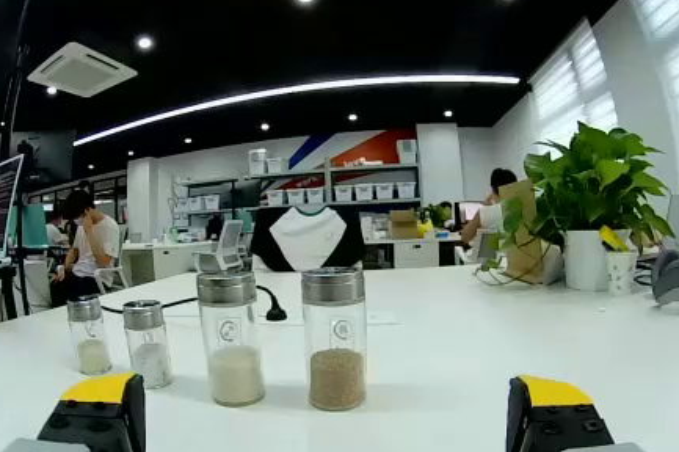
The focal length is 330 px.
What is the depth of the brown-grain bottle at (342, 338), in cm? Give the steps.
Actual span ≈ 5.3 cm
Edges: (304, 341), (366, 337)
Apparent span = √((366 − 304)² + (341 − 337)²) = 62 px
Distance = focal length × actual span ÷ apparent span = 330 × 5.3 ÷ 62 = 28.2 cm
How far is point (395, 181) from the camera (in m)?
4.964
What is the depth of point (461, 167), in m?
4.986
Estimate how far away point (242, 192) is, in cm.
383.6
